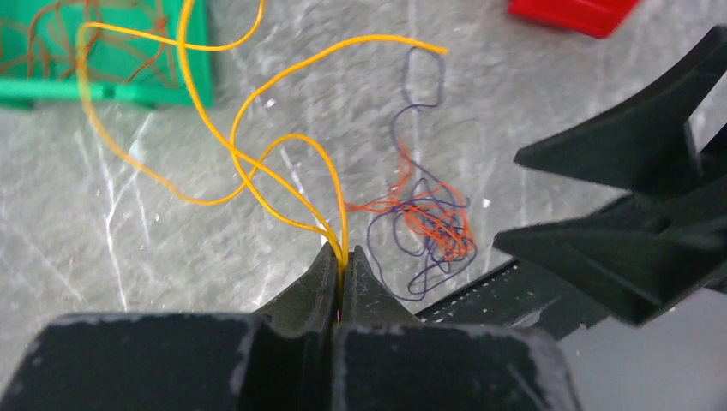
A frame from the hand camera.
I'd like the distance from the camera to the spot at pixel [578, 374]. -> Looks like 45.2 centimetres.
If I drew a straight line from the spot at pixel [624, 343] to the spot at pixel [585, 94], how long would it be? -> Somewhere around 31.6 centimetres.
How far into the scene is the spot at pixel [76, 349], counting from the camera? -> Around 3.2 centimetres.
which is deeper the spot at pixel [624, 343] or the spot at pixel [285, 349] -> the spot at pixel [624, 343]
I want to know how far the spot at pixel [442, 154] is from the camera. -> Depth: 38.2 centimetres.
If I drew a straight line from the spot at pixel [610, 323] to the spot at pixel [442, 154], how long would it be? -> Roughly 31.1 centimetres in a straight line.
